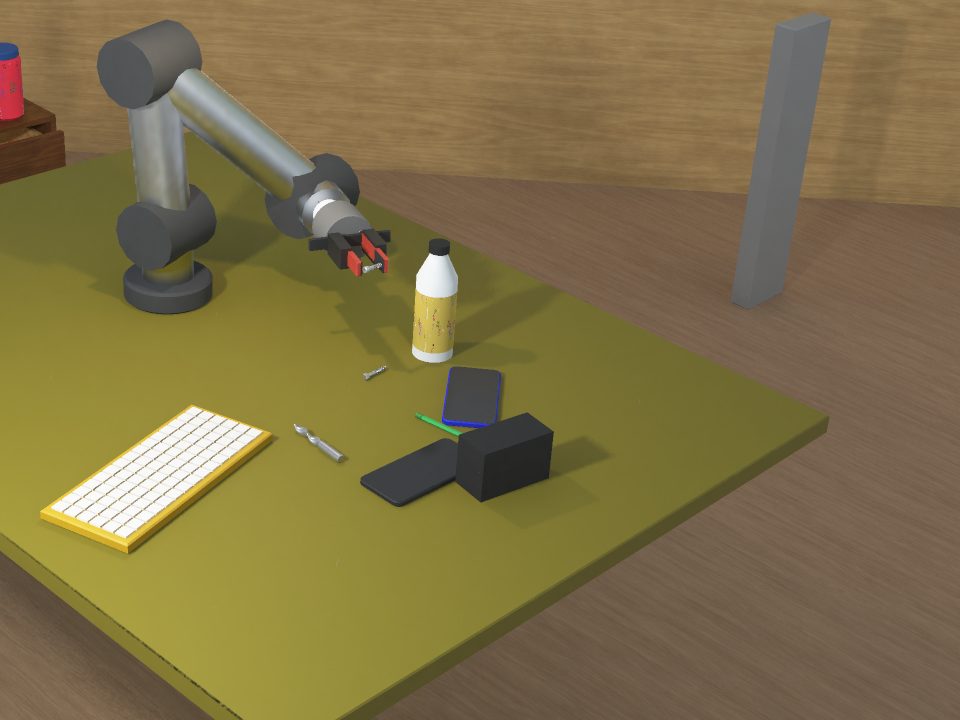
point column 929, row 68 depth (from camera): 5.07m
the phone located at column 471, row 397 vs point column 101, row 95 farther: point column 101, row 95
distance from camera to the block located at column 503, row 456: 2.07m
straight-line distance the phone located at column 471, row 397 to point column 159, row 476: 0.46m
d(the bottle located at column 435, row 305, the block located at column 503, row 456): 0.35m
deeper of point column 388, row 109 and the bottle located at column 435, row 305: point column 388, row 109
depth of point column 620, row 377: 2.39m
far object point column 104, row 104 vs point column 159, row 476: point column 104, row 104
